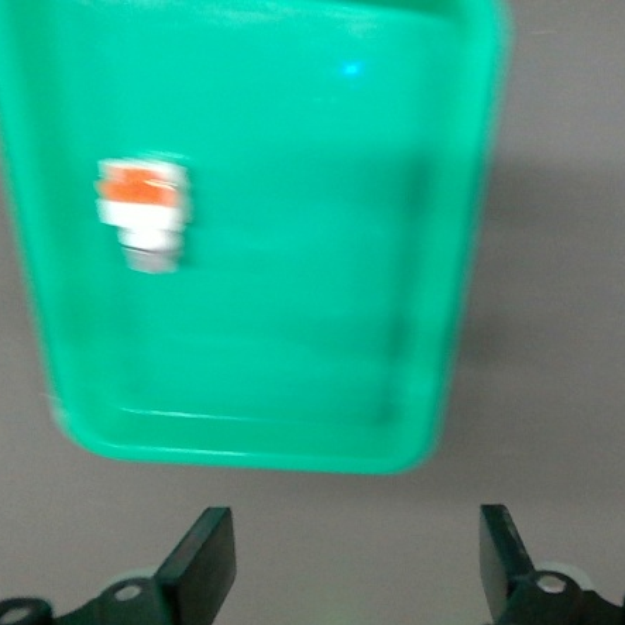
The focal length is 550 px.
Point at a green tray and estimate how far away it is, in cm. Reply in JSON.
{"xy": [459, 213], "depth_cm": 32.4}
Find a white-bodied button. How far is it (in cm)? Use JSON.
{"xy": [143, 213], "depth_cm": 31.6}
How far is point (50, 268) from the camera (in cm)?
33.2
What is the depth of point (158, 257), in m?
0.334
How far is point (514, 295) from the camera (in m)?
0.384
